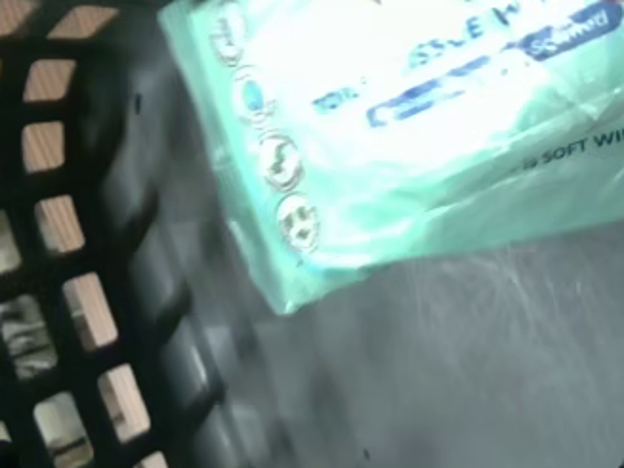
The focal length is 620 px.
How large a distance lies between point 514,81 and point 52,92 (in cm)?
15.4

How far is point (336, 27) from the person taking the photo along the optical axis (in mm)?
126

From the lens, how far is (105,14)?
0.569ft

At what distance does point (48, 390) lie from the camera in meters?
0.206

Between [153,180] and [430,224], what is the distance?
12.2cm

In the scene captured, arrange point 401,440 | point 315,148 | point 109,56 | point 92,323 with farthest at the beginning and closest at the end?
point 92,323
point 109,56
point 401,440
point 315,148

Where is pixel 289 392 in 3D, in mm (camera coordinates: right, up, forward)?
(-8, -52, 200)

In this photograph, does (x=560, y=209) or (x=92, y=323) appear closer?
(x=560, y=209)

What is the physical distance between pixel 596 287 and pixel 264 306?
0.336ft

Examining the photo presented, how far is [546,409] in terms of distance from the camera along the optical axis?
0.140 m

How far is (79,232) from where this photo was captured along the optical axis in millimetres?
221

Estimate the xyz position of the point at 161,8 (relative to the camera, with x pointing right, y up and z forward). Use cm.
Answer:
(-4.2, 6.3, 17.5)

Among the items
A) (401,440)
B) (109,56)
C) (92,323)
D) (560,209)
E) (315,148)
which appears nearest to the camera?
(560,209)

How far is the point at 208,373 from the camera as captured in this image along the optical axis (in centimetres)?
22.6

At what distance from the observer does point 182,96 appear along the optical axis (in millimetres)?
193

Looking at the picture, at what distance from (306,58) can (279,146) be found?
2.1 cm

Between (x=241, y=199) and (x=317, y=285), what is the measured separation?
3.0 cm

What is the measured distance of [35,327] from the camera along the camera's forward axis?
207 mm

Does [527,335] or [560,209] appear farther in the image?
[527,335]

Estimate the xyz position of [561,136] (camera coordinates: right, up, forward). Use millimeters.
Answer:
(41, 16, 103)

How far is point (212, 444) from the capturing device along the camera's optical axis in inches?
9.17

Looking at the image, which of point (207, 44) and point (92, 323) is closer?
point (207, 44)

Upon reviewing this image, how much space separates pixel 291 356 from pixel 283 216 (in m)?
0.063
